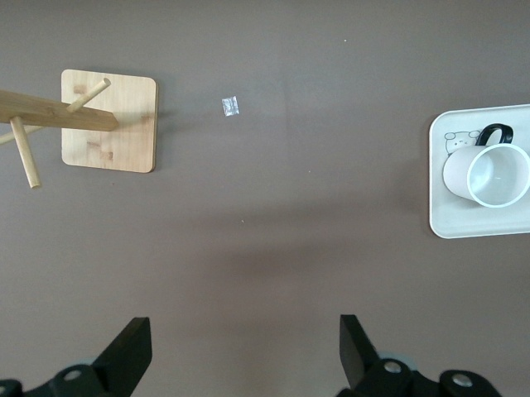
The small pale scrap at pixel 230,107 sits 44.5 cm from the gripper's fingertips.
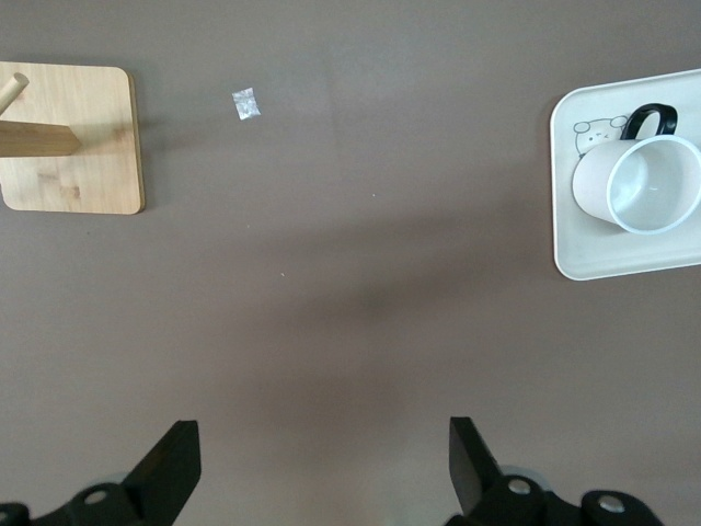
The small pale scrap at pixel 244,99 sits 41.1 cm from the gripper's fingertips.
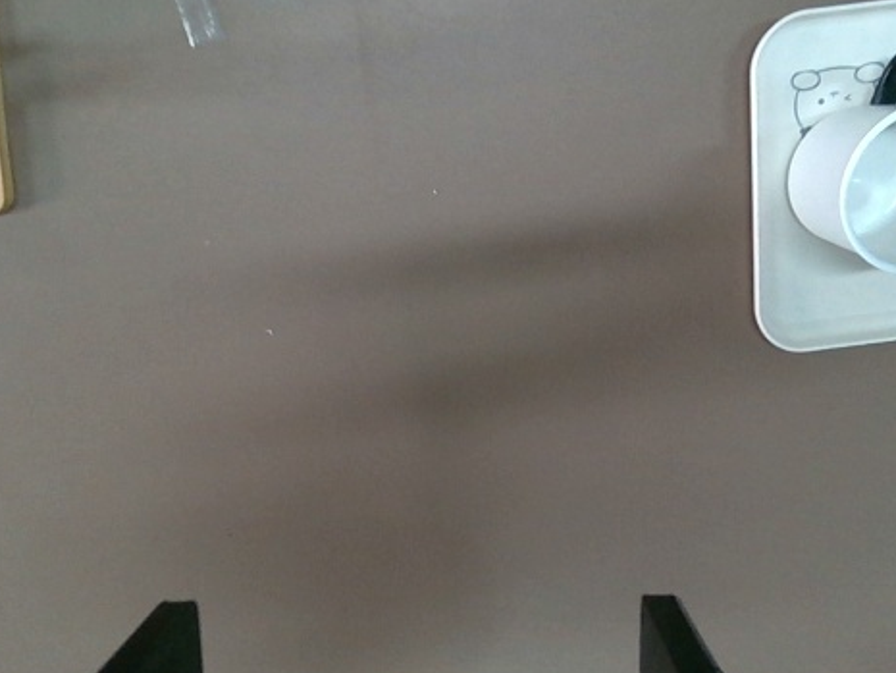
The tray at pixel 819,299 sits 43.2 cm from the gripper's fingertips.
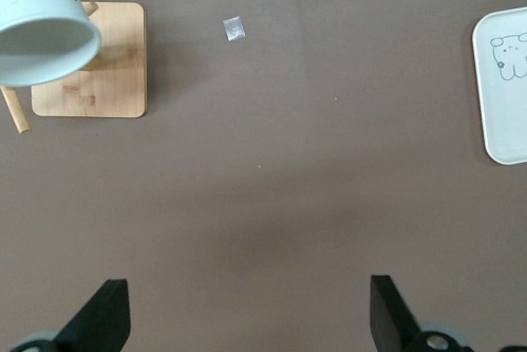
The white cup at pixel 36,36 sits 26.9 cm from the gripper's fingertips.
